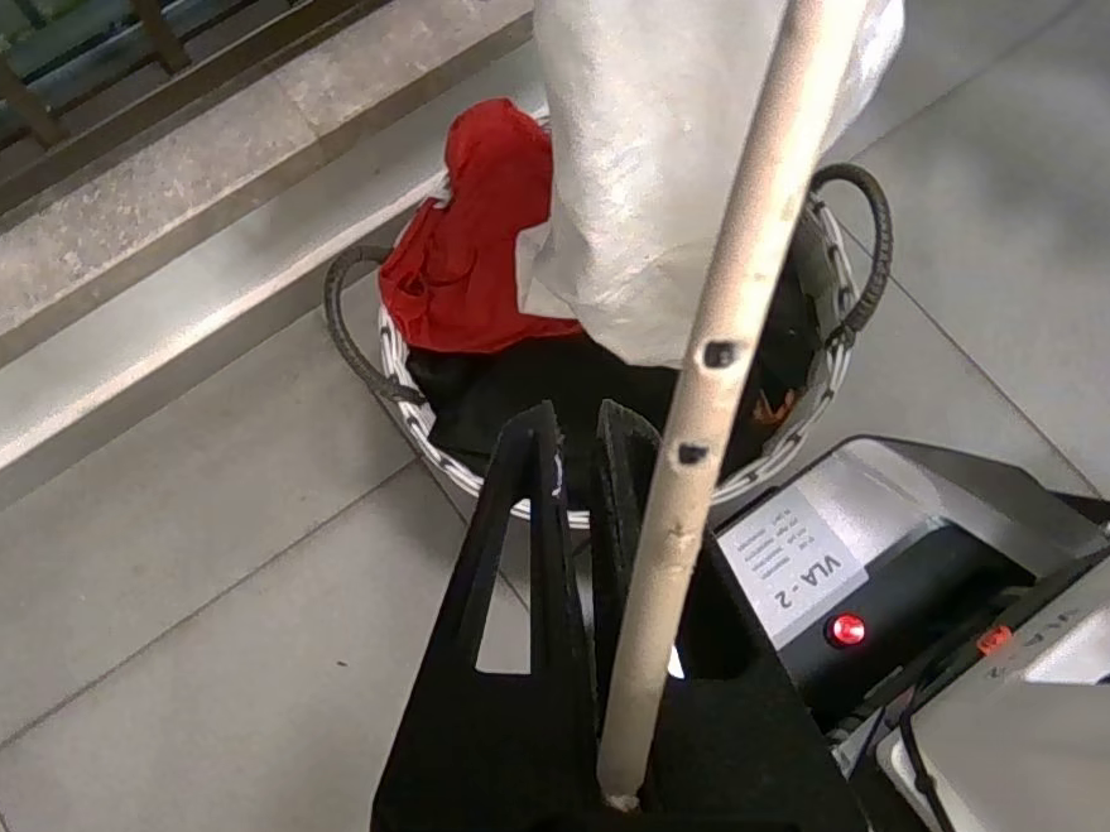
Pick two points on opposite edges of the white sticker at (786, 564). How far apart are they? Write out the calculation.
Actual size ≈ 9.8 cm
Opposite edges: (747, 515), (823, 611)
Apparent size = √((823 - 747)² + (611 - 515)²) = 122 px
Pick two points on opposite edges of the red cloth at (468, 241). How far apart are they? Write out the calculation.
Actual size ≈ 18.1 cm
Opposite edges: (450, 129), (487, 351)
Apparent size = √((487 - 450)² + (351 - 129)²) = 225 px
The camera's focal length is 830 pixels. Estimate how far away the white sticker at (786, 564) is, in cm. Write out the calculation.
Depth = focal length · actual size / apparent size = 830 · 9.8 / 122 = 66.7 cm
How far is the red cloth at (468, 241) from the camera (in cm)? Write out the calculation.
Depth = focal length · actual size / apparent size = 830 · 18.1 / 225 = 66.8 cm
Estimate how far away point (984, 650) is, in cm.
46.4
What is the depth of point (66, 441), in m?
0.946
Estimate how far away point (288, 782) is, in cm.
89.5
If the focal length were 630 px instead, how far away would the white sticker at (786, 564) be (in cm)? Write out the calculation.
Depth = focal length · actual size / apparent size = 630 · 9.8 / 122 = 50.6 cm
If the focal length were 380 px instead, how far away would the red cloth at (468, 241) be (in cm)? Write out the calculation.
Depth = focal length · actual size / apparent size = 380 · 18.1 / 225 = 30.6 cm
